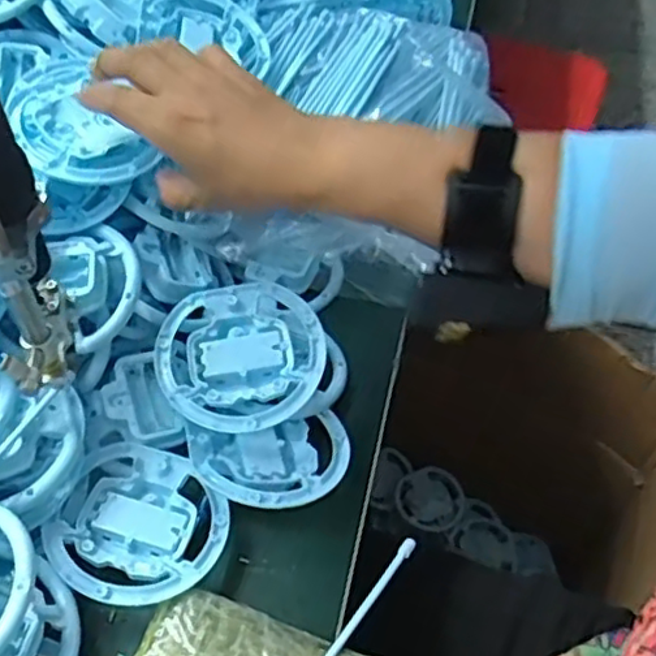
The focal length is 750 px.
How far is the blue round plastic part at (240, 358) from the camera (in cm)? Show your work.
Opposite edges: (154, 358), (327, 358)
Actual span ≈ 11.0 cm
Span in pixels = 327 - 154 = 173 px
Distance = focal length × actual span / span in pixels = 750 × 11.0 / 173 = 47.7 cm
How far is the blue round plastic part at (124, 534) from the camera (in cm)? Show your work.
Opposite edges: (41, 529), (230, 529)
Actual span ≈ 11.1 cm
Span in pixels = 230 - 41 = 189 px
Distance = focal length × actual span / span in pixels = 750 × 11.1 / 189 = 44.0 cm
